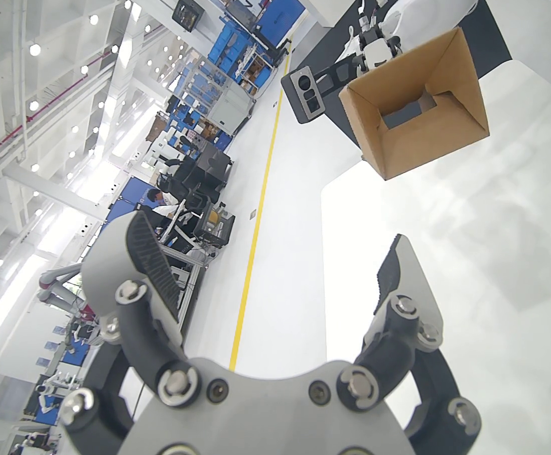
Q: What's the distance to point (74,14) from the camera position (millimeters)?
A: 5257
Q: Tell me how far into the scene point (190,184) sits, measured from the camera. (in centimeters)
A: 421.3
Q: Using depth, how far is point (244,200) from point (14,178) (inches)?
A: 237.0
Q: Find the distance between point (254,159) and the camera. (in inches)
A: 162.6
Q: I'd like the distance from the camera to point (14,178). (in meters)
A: 5.144
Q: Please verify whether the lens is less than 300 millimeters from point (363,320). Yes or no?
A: no
